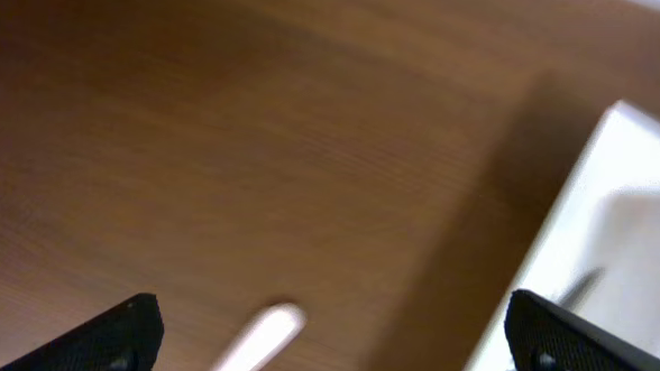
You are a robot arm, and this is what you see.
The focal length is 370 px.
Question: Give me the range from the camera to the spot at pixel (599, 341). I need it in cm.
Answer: 6.5

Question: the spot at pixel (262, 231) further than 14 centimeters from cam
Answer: yes

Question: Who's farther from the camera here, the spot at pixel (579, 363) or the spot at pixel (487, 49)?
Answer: spot at pixel (487, 49)

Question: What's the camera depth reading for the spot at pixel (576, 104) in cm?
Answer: 30.2

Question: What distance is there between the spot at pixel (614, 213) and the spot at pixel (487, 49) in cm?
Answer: 16.9

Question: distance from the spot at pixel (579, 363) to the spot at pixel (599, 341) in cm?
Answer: 0.6

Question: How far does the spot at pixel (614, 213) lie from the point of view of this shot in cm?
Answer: 28.0

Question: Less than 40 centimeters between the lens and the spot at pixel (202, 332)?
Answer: yes

